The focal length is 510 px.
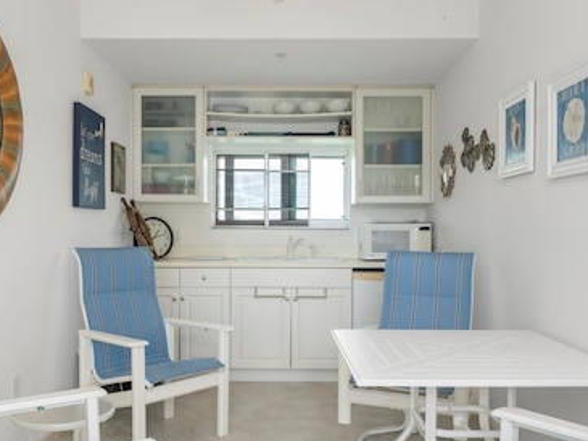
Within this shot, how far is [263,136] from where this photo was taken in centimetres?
421

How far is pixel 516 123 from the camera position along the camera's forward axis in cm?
252

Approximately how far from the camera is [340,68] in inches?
144

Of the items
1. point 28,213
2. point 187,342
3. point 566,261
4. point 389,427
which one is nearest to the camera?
point 566,261

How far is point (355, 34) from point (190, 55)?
1.09 metres

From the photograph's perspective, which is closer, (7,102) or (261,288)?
(7,102)

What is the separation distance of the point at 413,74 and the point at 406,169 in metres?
0.74

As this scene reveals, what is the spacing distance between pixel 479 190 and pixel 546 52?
1.02 m

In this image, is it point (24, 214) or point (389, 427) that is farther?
point (389, 427)

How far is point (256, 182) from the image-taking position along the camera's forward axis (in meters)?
4.35

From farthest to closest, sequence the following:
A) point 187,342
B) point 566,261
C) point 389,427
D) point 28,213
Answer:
1. point 187,342
2. point 389,427
3. point 28,213
4. point 566,261

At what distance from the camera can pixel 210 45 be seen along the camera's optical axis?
3217 mm

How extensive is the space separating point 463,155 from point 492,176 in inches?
19.8

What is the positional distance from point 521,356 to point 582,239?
0.52 metres

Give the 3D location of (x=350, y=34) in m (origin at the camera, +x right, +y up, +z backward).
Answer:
(0.33, 1.10, -3.09)

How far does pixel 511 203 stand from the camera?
2610 millimetres

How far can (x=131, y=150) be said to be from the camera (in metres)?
4.03

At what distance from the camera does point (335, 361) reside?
12.3ft

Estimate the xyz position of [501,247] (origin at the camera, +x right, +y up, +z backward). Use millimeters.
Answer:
(1099, -143, -2730)

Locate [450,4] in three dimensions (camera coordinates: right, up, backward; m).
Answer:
(0.92, 1.27, -3.08)

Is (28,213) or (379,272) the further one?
(379,272)

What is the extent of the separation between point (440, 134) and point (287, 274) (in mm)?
1570

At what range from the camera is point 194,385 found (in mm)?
2710
